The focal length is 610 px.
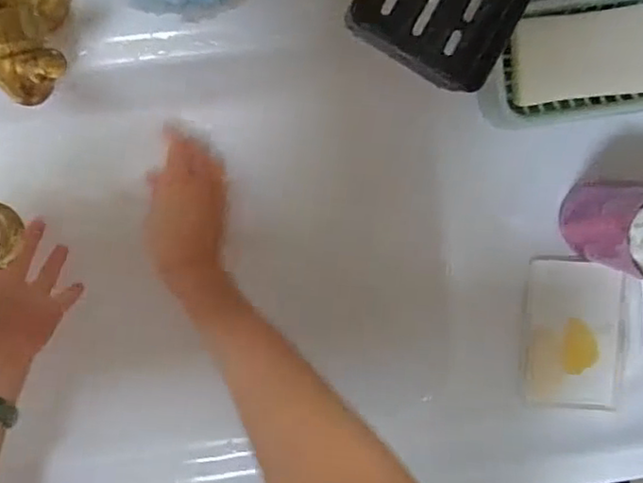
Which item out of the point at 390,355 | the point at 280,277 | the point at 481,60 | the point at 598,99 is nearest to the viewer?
the point at 481,60

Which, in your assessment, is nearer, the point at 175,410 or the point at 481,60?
the point at 481,60

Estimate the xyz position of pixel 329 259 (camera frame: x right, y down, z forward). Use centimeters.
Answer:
(0.6, 1.6, 54.7)

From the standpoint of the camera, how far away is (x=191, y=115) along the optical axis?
0.558 meters

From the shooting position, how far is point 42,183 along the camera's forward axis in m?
0.553

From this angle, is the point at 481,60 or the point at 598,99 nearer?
the point at 481,60

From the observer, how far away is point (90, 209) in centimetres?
55.4

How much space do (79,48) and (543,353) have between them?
0.427 metres

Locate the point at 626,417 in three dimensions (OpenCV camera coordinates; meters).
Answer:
(0.240, 0.139, 0.509)

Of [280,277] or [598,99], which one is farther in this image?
[280,277]

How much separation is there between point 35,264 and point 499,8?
44.7 centimetres

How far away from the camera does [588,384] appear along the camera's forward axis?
512 mm

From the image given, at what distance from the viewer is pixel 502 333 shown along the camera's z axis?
1.670ft

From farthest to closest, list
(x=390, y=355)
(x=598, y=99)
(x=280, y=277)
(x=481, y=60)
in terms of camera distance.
(x=280, y=277), (x=390, y=355), (x=598, y=99), (x=481, y=60)

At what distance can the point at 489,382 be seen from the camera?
50.6 centimetres

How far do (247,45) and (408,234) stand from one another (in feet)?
0.650

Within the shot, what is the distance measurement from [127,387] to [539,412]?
342 millimetres

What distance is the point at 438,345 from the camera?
50.0 centimetres

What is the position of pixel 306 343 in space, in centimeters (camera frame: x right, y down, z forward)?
(-1.5, 9.1, 55.1)

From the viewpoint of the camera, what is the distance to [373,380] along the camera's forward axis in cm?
51.7

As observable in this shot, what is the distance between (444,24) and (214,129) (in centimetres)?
28.9

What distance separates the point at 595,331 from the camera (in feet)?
1.667

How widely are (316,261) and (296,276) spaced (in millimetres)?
24
